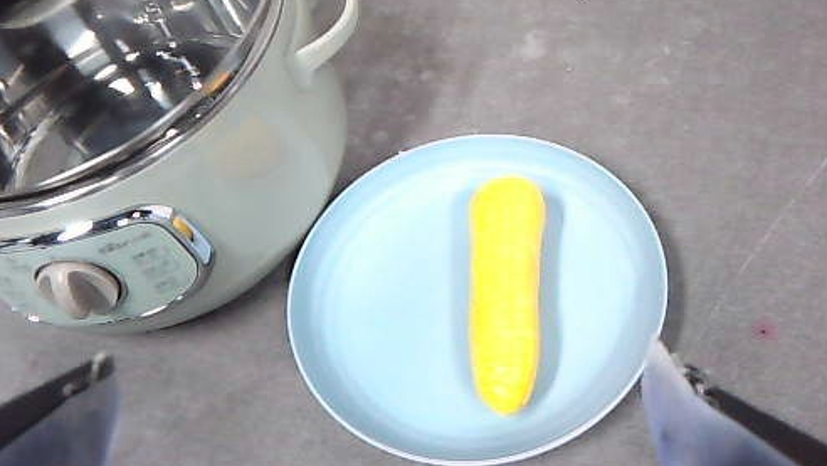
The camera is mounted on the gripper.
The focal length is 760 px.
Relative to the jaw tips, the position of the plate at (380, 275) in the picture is higher.
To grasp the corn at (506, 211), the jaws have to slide right.
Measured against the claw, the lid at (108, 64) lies left.
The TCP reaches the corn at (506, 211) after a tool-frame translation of 0.064 m right, 0.065 m down and 0.266 m forward.
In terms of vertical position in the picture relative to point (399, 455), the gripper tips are further up.
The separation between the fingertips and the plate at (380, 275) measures 0.306 m.
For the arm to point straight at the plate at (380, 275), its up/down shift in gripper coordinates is 0.111 m down.
